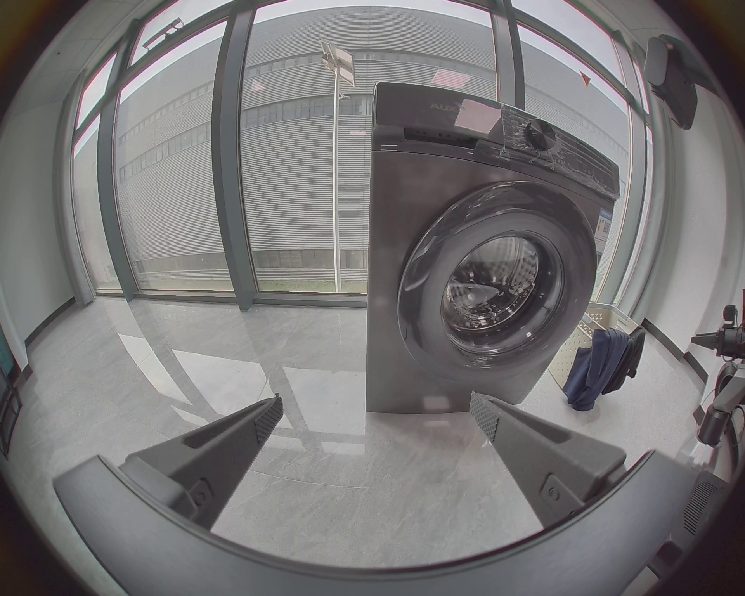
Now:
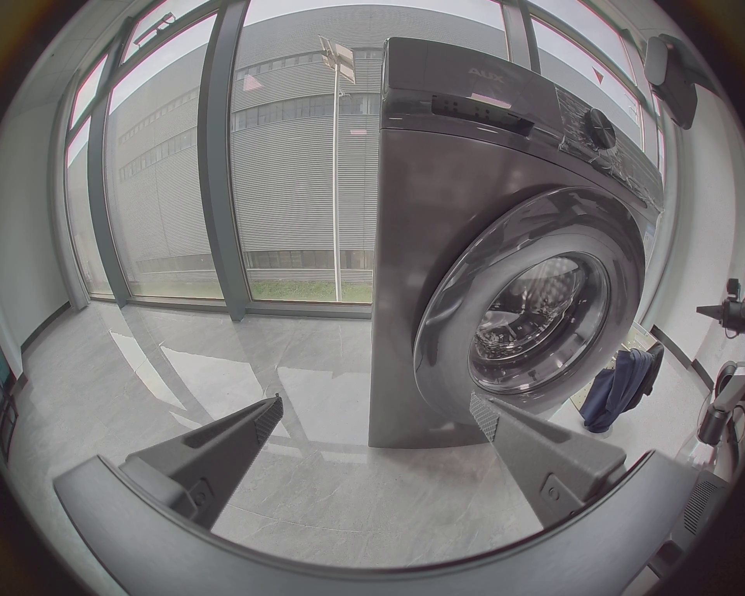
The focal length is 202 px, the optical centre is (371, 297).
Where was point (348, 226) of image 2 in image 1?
[347, 226]
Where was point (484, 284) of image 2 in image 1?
[445, 256]
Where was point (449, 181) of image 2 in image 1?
[418, 186]
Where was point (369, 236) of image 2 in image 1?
[366, 236]
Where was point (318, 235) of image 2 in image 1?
[319, 235]
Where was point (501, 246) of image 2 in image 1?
[454, 229]
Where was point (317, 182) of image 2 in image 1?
[318, 183]
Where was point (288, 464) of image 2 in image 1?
[294, 429]
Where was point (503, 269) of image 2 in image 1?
[459, 245]
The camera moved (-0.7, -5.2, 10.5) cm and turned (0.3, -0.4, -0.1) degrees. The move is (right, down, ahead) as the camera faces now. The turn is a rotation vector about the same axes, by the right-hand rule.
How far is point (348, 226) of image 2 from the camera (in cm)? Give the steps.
Match in image 1: (347, 226)
Lens distortion: small
Corrected for the turn = (347, 226) rotated by (-0.3, 0.4, 0.1) degrees = (349, 227)
Parallax in x = 349 - 348 = 1 px, too small to triangulate
Depth ≈ 93.9 cm
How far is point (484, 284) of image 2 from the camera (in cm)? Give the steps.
Match in image 1: (445, 256)
Lens distortion: too large to triangulate
Depth ≈ 21.9 cm
